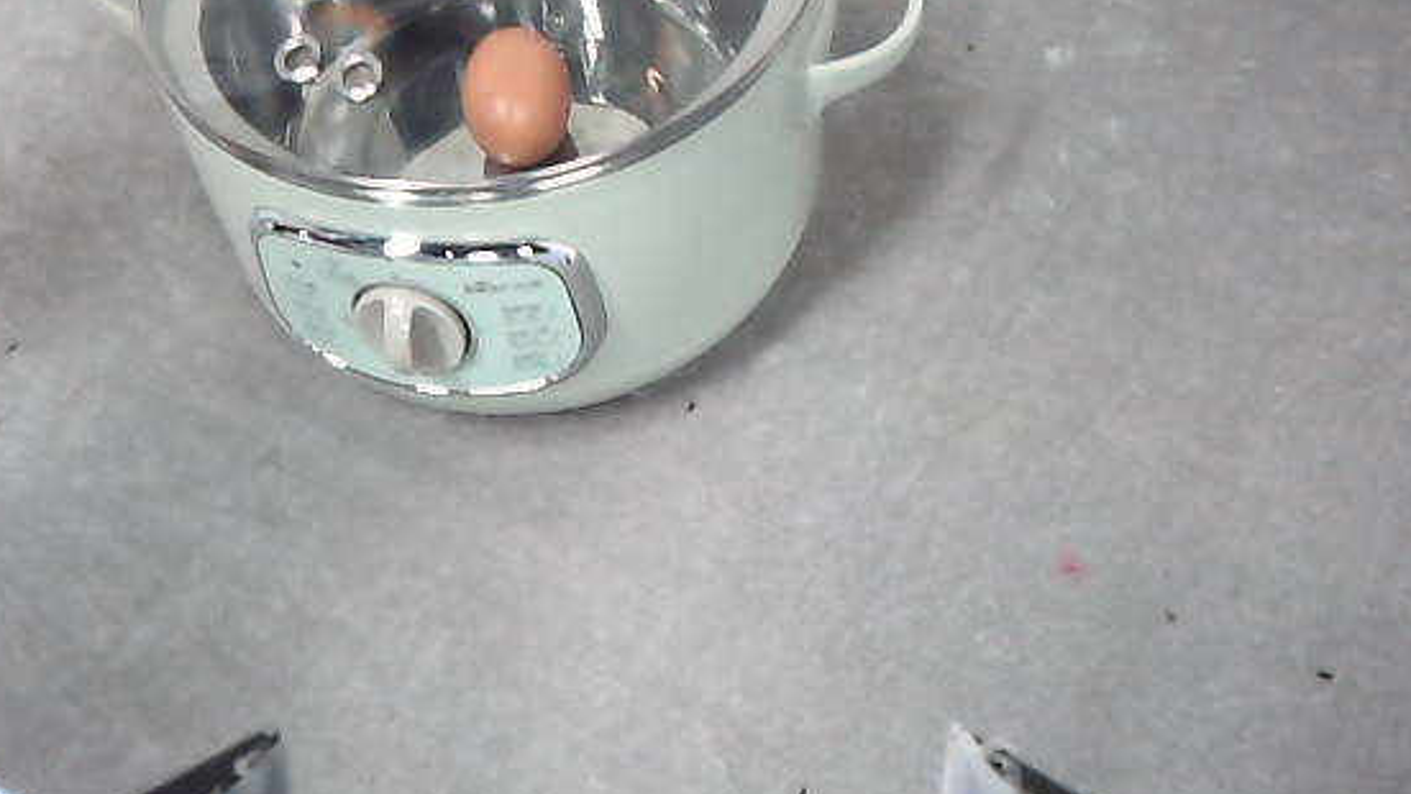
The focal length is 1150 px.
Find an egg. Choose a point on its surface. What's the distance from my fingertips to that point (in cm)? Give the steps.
Where the fingertips would meet: at (639, 761), depth ≈ 13.4 cm
Egg: at (521, 88), depth ≈ 43.6 cm
Ahead = object depth − fingertip depth = 43.6 − 13.4 = 30.2 cm
Right of the fingertips ≈ -4.5 cm
Down from the fingertips ≈ -19.6 cm
Straight-line distance = √(ahead² + right² + down²) = √(30.2² + (-4.5)² + (-19.6)²) = 36.3 cm
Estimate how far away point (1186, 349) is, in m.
0.465
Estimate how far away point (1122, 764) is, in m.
0.392
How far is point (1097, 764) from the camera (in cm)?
39.2
